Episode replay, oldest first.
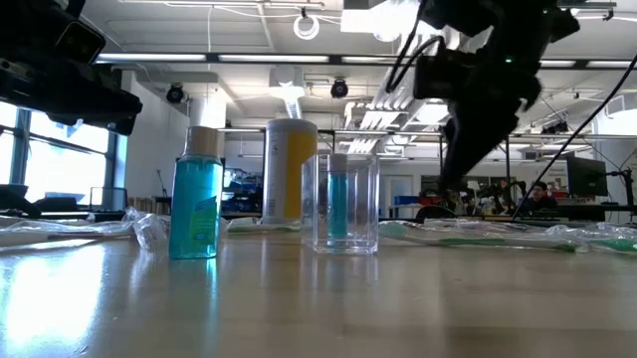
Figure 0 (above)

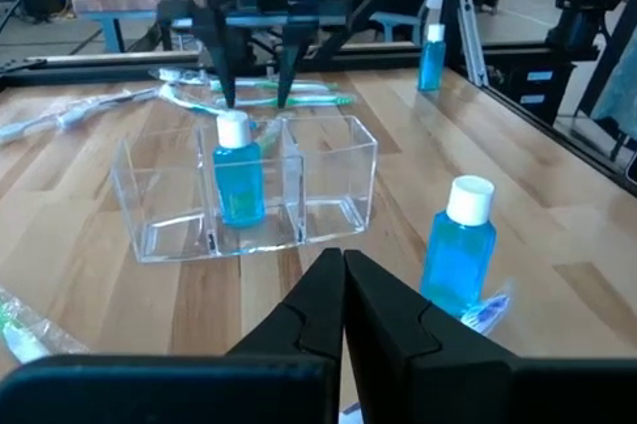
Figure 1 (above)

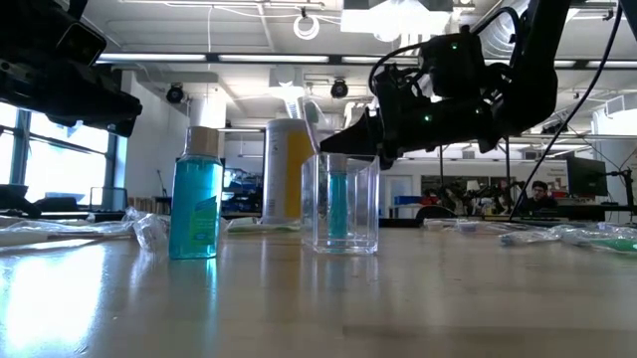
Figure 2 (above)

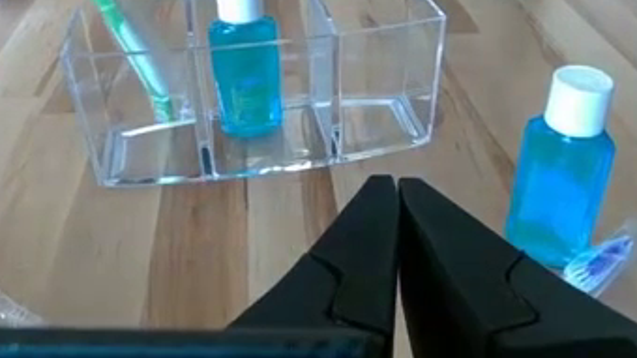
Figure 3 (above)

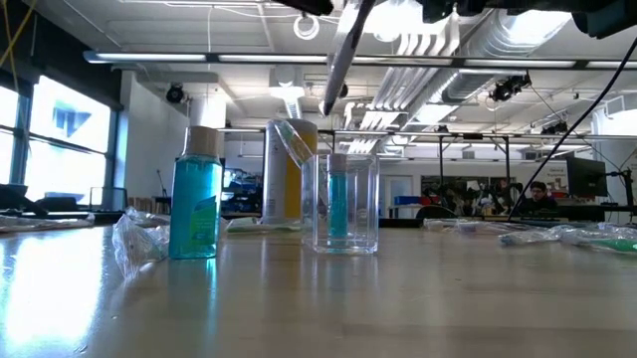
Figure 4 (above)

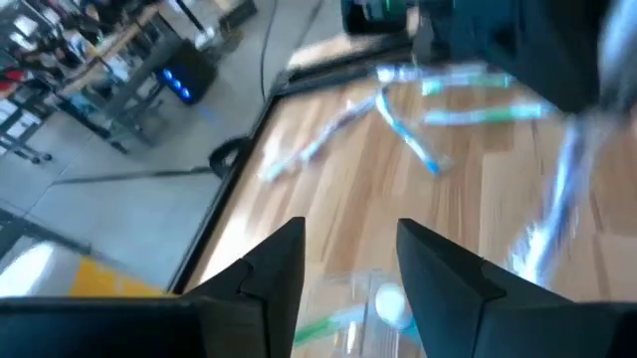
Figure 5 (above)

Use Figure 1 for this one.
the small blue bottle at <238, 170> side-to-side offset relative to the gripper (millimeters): left: 60
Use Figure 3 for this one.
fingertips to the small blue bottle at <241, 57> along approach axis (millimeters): 224
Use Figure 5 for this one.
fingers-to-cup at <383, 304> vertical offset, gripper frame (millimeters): down: 113
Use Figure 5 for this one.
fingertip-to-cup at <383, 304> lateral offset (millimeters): right: 36
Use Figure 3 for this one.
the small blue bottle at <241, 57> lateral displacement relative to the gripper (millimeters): left: 64
